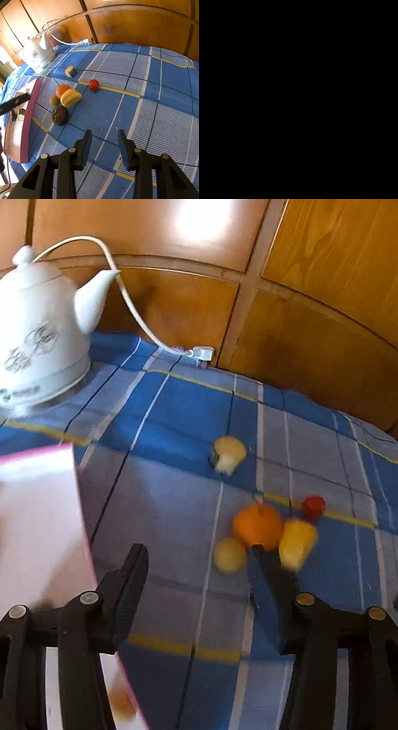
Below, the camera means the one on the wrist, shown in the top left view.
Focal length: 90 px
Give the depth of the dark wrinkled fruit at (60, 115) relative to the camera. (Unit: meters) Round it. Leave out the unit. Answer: 0.19
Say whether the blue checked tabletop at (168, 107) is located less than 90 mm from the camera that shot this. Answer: no
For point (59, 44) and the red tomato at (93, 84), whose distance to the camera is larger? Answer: point (59, 44)
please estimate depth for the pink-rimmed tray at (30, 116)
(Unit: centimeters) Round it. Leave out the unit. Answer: 23
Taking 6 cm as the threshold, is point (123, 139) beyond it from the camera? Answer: yes
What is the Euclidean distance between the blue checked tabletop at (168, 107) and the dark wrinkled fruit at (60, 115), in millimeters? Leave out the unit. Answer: 228
